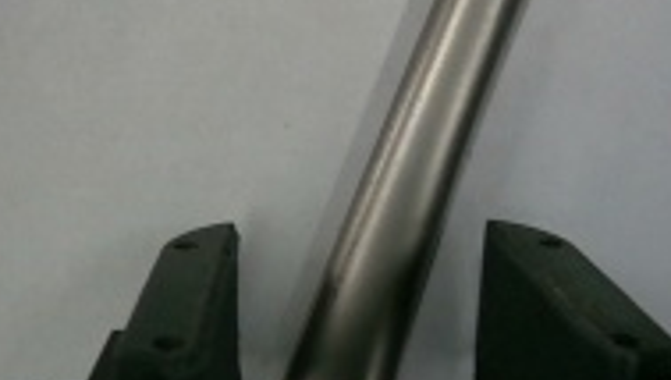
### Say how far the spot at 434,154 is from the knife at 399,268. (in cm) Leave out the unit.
1.7

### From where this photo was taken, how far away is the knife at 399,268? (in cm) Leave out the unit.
11.1

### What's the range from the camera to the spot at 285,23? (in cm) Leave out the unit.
11.2

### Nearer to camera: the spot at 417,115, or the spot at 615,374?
spot at 615,374

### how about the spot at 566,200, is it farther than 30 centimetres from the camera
No.

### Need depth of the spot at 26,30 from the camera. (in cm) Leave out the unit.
11.1

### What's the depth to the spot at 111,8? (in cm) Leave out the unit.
11.1

